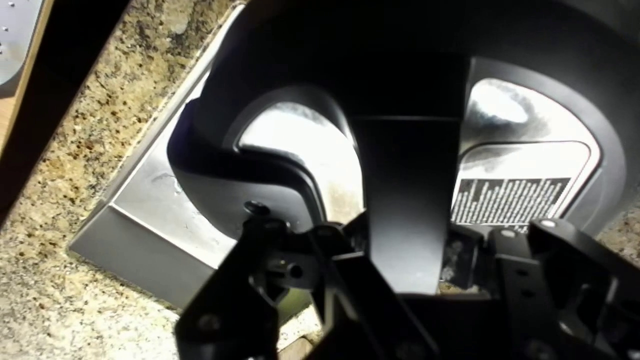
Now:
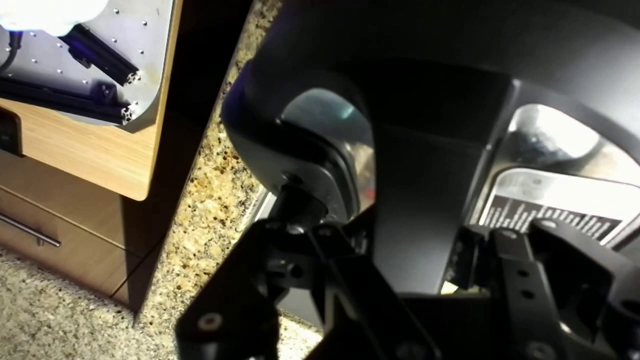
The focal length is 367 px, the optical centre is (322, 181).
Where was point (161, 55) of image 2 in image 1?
[27, 35]
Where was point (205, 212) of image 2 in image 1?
[55, 190]
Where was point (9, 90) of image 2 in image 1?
out of view
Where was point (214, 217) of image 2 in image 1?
[64, 195]
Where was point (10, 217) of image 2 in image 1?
out of view
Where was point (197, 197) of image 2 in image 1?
[48, 176]
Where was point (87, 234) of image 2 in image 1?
out of view
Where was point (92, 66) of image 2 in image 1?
out of view
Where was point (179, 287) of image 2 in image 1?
[22, 253]
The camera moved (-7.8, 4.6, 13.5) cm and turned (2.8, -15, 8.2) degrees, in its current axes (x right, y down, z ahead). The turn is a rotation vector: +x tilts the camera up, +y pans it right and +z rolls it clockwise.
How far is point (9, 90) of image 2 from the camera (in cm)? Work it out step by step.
Same point in image 1: out of view, so can't triangulate
Depth ≈ 55.9 cm
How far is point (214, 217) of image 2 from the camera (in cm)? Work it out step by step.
Same point in image 1: (64, 195)
Lens distortion: small
Without the rotation = (64, 195) rotated by (-2.8, 15, -8.2) degrees = (192, 236)
Disparity in x = 192 − 214 = -22 px
Pixels from centre = 192 − 322 = -130 px
Depth = (focal length × move right − pixels from centre × move ahead) ÷ disparity = (367 × (-7.8) − (-130) × 13.5) ÷ (-22) = (-2862.6 − (-1755)) ÷ (-22) = -1107.6 ÷ (-22) = 50.3 cm
